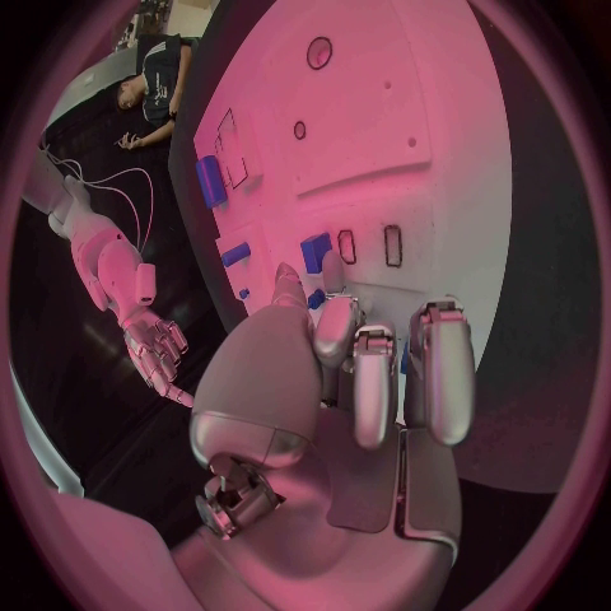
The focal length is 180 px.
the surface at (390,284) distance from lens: 0.121 m
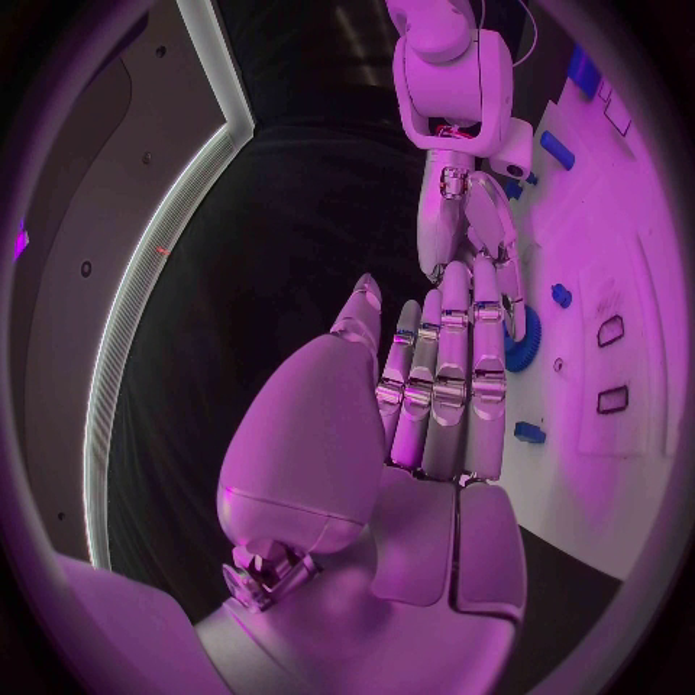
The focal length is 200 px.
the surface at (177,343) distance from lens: 0.669 m
